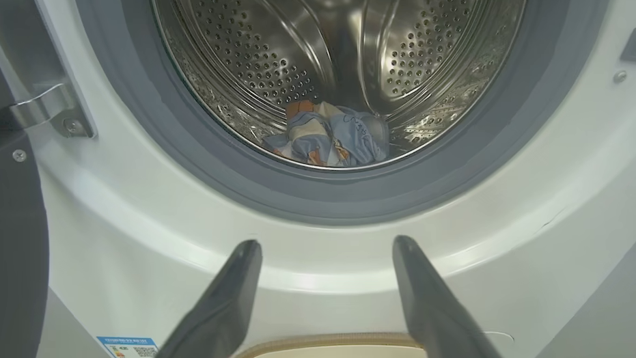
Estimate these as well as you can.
deeper object, point (274, 209) vs point (44, 272): Point (274, 209)
closest between point (360, 341) and point (486, 223): Point (486, 223)
point (20, 303)/point (323, 329) farther from lens: Point (323, 329)
point (406, 343) camera range: 367 millimeters
